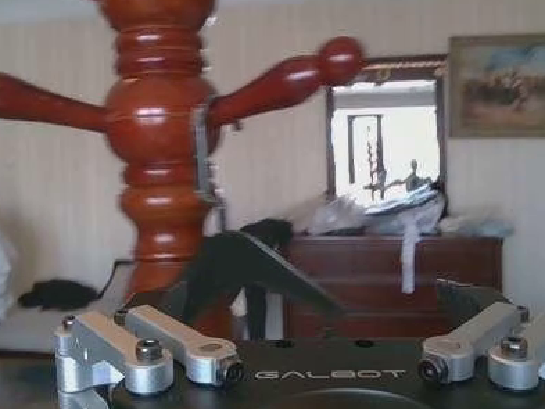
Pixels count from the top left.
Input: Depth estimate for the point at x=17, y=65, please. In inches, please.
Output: 149.0 in.
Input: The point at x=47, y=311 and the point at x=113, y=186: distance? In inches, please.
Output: 34.7 in.
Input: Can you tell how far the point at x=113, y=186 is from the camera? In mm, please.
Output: 3716 mm.
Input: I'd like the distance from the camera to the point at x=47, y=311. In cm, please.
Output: 344.1 cm.
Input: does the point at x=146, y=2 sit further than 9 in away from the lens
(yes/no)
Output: Yes.
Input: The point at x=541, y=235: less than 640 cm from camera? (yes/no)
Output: Yes.
